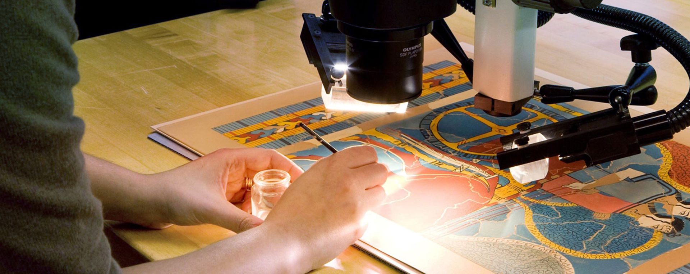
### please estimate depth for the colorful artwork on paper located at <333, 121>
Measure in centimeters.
around 124.8 centimeters

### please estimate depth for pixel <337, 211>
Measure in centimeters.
around 96.3 centimeters

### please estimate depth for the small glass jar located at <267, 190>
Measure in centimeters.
around 103.0 centimeters

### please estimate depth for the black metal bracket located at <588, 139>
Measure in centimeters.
around 102.1 centimeters

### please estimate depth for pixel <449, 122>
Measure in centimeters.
around 122.7 centimeters

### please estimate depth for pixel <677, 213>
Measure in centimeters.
around 101.4 centimeters

